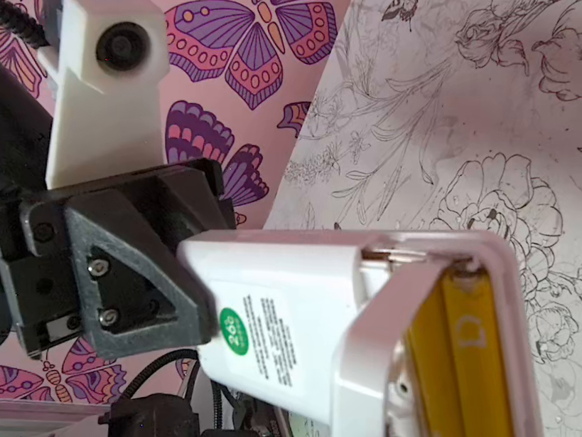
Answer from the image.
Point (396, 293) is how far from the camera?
95 millimetres
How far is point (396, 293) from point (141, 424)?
394 millimetres
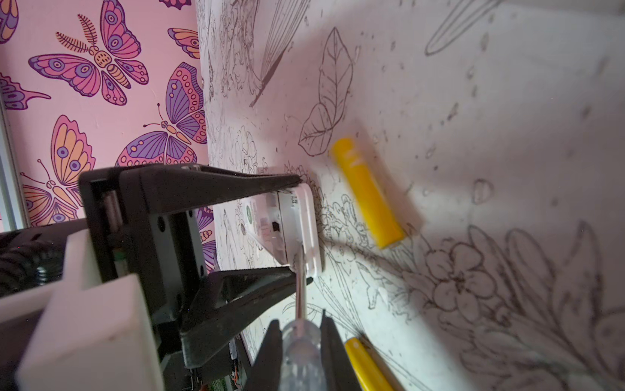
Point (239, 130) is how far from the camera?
303 millimetres
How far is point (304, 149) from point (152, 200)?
88 millimetres
